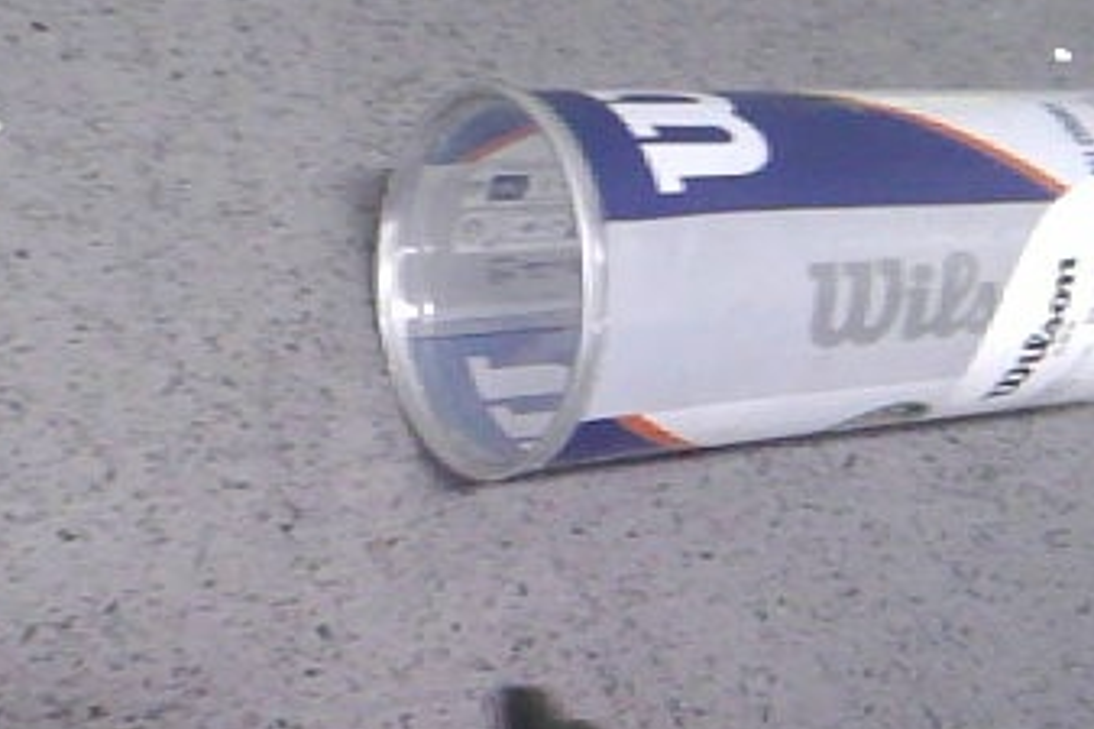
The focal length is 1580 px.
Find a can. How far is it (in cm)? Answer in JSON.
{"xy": [619, 273], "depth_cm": 28.5}
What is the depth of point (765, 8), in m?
0.441
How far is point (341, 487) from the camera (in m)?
0.326
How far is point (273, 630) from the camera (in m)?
0.307
